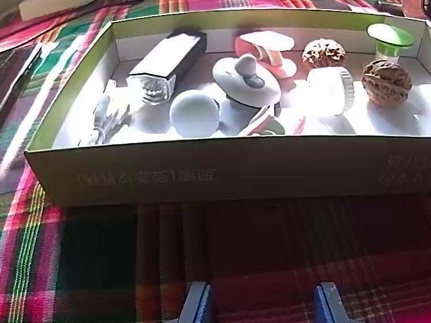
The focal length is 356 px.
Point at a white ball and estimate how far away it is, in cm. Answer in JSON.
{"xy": [193, 111], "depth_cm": 16.8}
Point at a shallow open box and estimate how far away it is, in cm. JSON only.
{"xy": [280, 171], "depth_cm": 14.3}
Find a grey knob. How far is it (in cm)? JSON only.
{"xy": [246, 79], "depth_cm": 18.7}
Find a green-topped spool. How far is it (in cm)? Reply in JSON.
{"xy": [389, 39], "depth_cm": 20.9}
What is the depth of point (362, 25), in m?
0.234
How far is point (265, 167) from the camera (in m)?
0.142
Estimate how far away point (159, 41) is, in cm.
23.2
